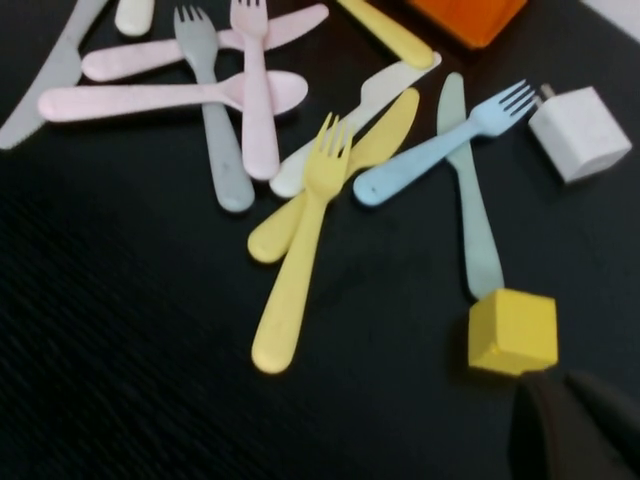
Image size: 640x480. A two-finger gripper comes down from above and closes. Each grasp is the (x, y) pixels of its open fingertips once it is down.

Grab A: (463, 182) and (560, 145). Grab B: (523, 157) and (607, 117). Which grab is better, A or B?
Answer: B

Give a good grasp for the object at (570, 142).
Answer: [[540, 102], [601, 183]]

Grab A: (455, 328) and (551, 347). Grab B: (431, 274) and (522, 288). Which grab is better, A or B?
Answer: A

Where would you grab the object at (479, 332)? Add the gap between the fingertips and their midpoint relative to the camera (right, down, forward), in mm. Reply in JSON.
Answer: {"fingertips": [[441, 337], [565, 361]], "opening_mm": 74, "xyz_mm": [104, 54, 339]}

